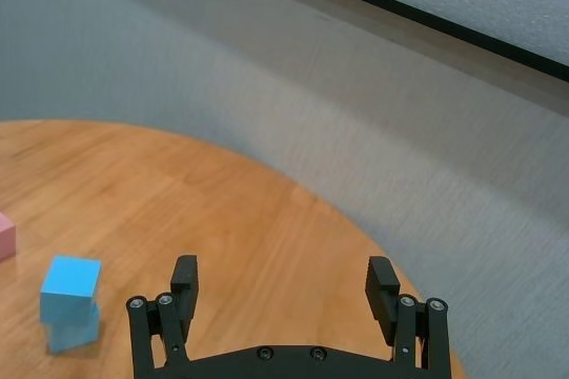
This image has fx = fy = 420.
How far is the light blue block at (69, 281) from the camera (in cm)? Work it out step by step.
Real span ≈ 4.1 cm
Opposite edges: (63, 323), (74, 257)
Apparent span = sqrt((74 - 63)^2 + (323 - 257)^2) = 67 px
Distance = focal length * real span / apparent span = 420 * 4.1 / 67 = 25.7 cm
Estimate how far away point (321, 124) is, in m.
0.508
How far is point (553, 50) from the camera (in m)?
0.340
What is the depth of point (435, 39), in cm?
40.9
